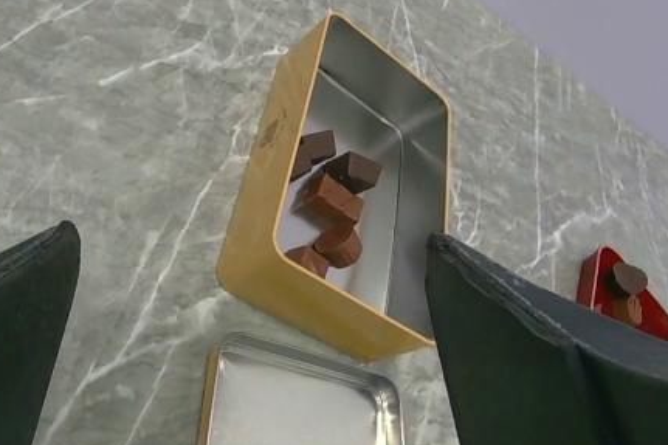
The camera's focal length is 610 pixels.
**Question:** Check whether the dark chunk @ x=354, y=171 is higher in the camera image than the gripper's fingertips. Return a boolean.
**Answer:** true

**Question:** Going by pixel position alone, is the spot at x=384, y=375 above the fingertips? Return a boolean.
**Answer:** false

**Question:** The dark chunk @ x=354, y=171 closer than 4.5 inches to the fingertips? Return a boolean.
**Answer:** false

